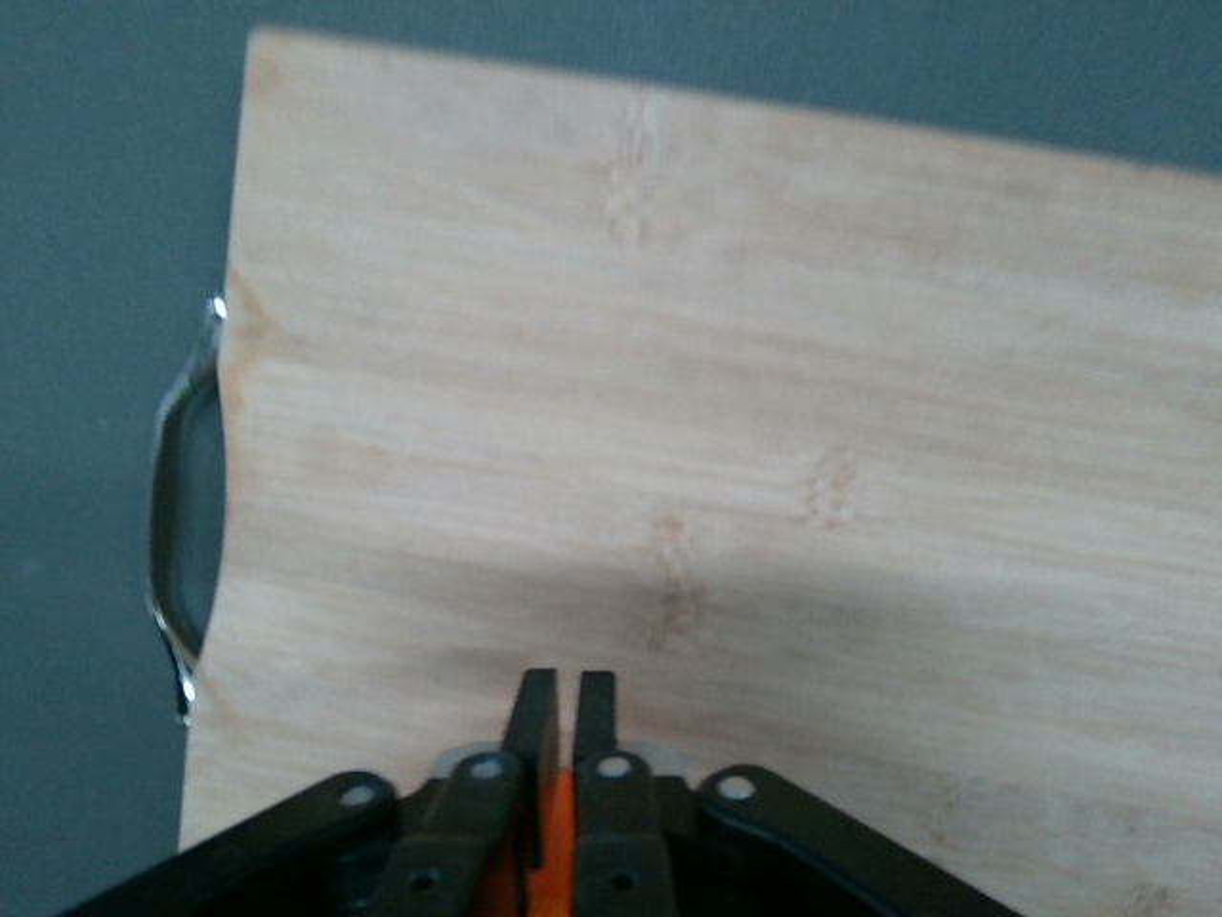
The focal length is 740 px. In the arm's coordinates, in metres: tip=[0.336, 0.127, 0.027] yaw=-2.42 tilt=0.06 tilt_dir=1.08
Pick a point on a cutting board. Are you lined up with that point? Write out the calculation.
Cutting board: at (808, 421)
Going straight down, the gripper lands at: (580, 705)
Gap right in the picture ≈ 0.056 m
Gap up in the picture ≈ 0.070 m
Picture right, in the arm's axes = (cos(yaw), sin(yaw)) = (cos(-2.42), sin(-2.42)) = (-0.751, -0.661)
Picture up, in the arm's axes = (-sin(yaw), cos(yaw)) = (0.661, -0.751)
Move = gap right × picture right + gap up × picture up = 0.056 × (-0.751, -0.661) + 0.070 × (0.661, -0.751) = (0.004, -0.090) m
New position = tip + move = (0.336, 0.127) + (0.004, -0.090) = (0.340, 0.037) m
Length of the move = √(0.004² + (-0.090)²) = 0.090 m
Lined up (within 0.02 m)? 0.090 ≥ 0.02, so no
